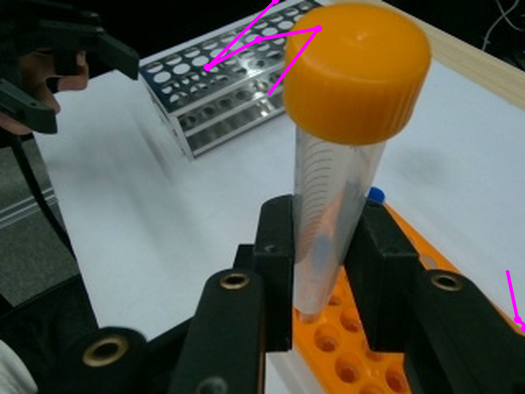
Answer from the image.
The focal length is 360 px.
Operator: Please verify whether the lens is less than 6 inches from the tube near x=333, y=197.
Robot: Yes.
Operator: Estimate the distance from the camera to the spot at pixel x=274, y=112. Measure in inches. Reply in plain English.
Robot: In camera coordinates, the spot at pixel x=274, y=112 has a depth of 17.1 inches.
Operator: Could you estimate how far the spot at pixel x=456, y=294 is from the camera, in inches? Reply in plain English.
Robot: Measured from the camera, the spot at pixel x=456, y=294 is 2.4 inches away.
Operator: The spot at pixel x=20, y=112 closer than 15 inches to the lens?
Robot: Yes.
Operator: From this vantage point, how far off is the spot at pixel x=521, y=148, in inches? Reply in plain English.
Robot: In camera coordinates, the spot at pixel x=521, y=148 has a depth of 14.4 inches.
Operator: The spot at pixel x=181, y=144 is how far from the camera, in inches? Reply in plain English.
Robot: The depth of the spot at pixel x=181, y=144 is 15.8 inches.
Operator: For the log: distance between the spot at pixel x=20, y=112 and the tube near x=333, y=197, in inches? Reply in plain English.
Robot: The segment joining the spot at pixel x=20, y=112 and the tube near x=333, y=197 has a length of 10.3 inches.
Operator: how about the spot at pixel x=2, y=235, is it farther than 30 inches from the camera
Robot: Yes.
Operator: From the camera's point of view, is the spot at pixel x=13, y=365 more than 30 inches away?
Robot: No.
